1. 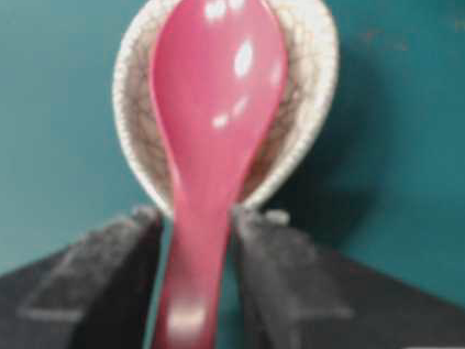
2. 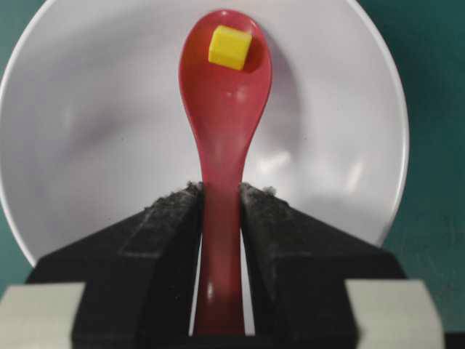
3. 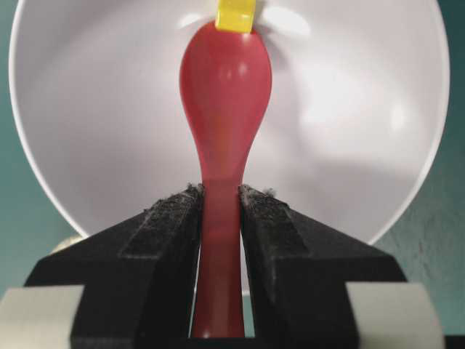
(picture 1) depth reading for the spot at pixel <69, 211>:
21.3 centimetres.
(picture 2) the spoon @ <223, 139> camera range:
17.7 centimetres.
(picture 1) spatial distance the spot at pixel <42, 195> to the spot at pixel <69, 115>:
3.2 centimetres.
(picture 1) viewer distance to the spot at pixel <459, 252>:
18.9 centimetres.
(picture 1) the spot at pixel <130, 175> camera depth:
21.8 centimetres.
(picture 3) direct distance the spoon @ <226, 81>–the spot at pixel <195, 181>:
6.4 centimetres.
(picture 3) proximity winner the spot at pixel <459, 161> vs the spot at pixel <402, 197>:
The spot at pixel <402, 197>.
